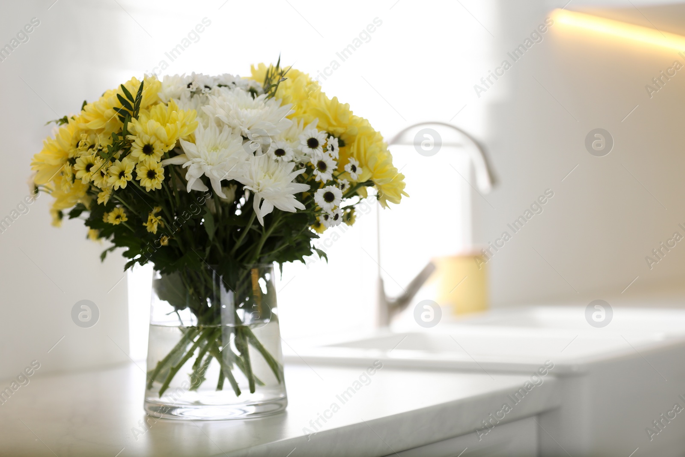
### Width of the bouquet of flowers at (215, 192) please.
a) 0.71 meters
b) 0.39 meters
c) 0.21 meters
b

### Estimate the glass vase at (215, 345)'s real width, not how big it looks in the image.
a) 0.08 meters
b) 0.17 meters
b

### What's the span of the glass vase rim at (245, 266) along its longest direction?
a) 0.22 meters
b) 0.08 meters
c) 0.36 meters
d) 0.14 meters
d

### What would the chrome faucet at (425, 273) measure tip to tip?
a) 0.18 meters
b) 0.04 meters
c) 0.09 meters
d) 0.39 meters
d

